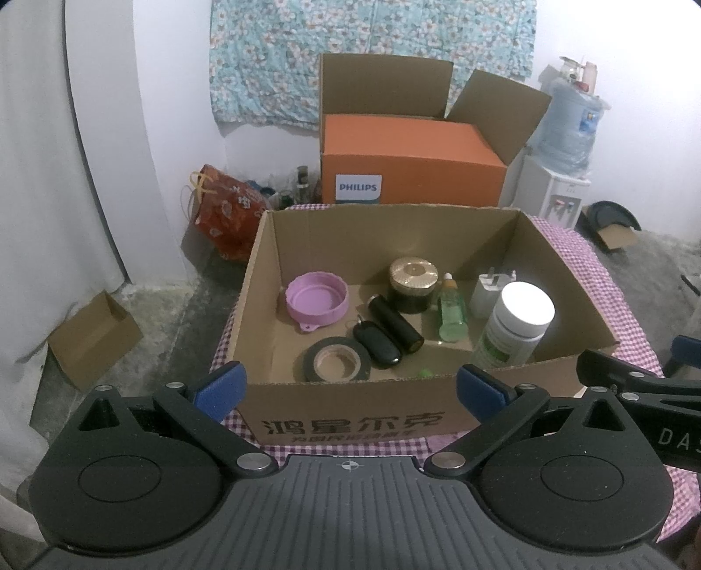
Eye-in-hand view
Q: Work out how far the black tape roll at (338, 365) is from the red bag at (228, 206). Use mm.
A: Roughly 790 mm
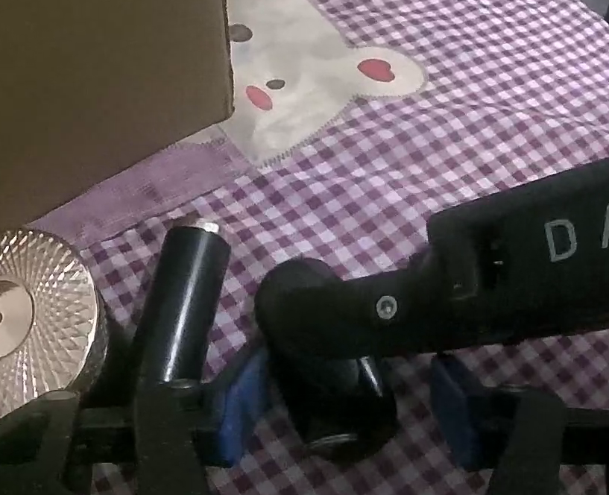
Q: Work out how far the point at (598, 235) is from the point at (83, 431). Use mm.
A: Roughly 89 mm
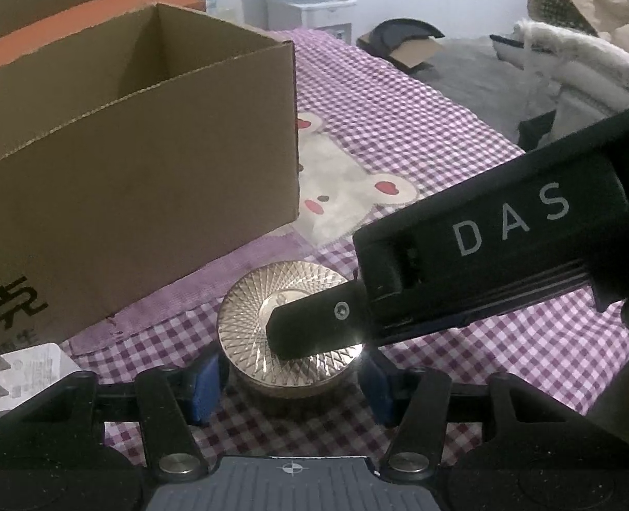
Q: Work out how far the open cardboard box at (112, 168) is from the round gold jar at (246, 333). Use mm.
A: Roughly 87 mm
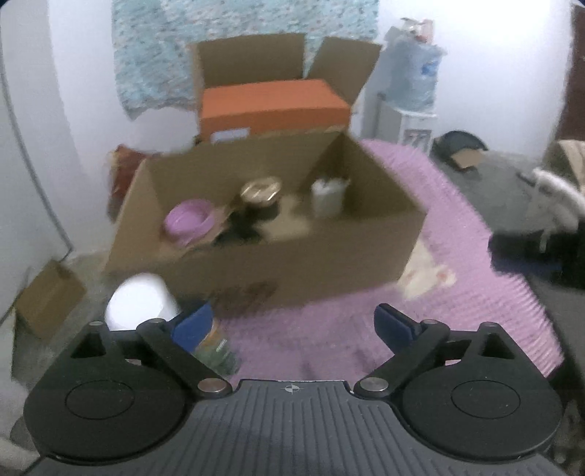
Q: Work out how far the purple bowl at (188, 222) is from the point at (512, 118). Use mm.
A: Roughly 2548 mm
